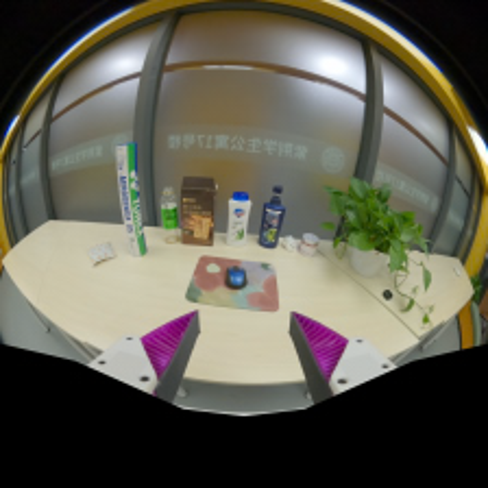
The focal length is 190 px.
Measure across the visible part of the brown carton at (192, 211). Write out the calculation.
Actual size ≈ 10.8 cm
Edge pixels: (181, 211), (212, 211)
Size in the image = 212 - 181 = 31 px
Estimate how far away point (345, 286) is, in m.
0.586
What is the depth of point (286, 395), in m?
0.824
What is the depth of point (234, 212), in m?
0.653
